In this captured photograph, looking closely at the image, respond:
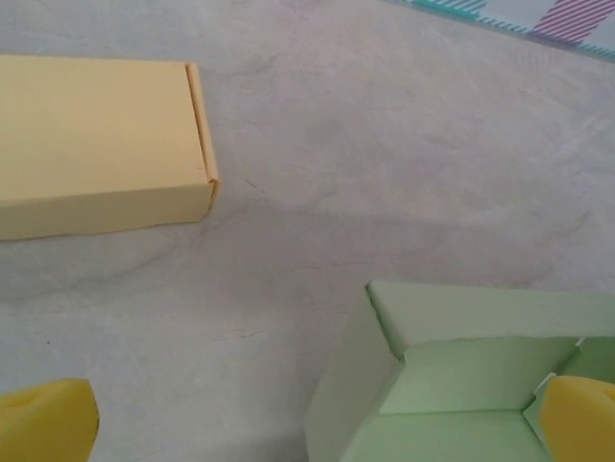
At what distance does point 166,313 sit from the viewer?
11.08 inches

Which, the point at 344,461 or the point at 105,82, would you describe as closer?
the point at 344,461

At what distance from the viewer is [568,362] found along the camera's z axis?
23.7 centimetres

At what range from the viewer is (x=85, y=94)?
0.923 ft

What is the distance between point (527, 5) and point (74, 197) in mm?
572

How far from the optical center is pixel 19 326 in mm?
253

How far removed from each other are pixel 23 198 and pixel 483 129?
40.5 cm

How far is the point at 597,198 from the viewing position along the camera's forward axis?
1.517ft

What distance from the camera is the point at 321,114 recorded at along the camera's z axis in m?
0.392

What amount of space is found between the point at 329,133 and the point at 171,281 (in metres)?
0.186

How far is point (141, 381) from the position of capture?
261 mm

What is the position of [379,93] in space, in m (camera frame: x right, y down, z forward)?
(0.069, -0.132, 0.427)

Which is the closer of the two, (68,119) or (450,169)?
(68,119)

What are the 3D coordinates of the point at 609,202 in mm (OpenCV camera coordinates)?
(324, -31, 466)

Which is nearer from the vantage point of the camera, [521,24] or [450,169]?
[450,169]

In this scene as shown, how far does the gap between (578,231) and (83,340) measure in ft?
1.440

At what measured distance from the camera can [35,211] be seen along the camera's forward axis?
25.4cm

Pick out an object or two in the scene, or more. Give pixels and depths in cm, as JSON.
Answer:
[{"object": "paper box", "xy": [491, 402], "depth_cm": 24.8}]
